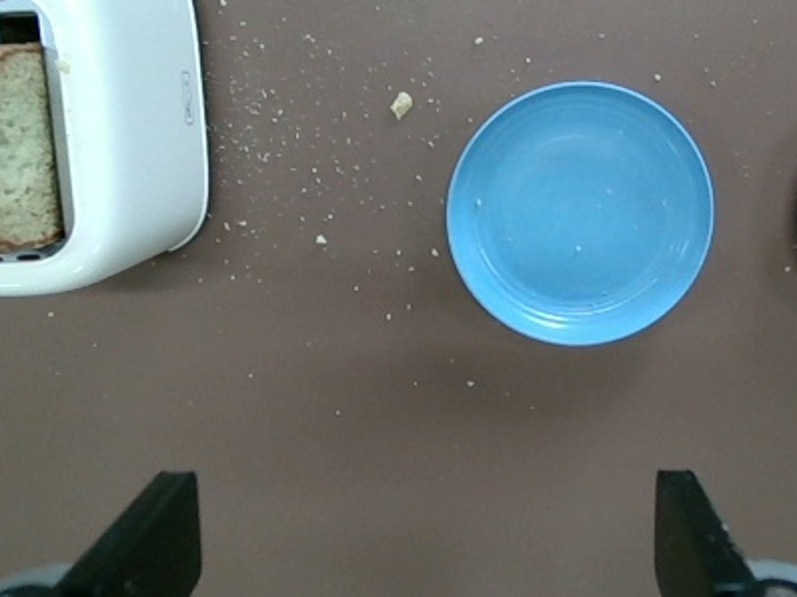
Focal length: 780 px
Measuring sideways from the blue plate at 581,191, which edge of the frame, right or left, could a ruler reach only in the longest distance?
left
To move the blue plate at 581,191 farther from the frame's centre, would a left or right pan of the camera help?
left
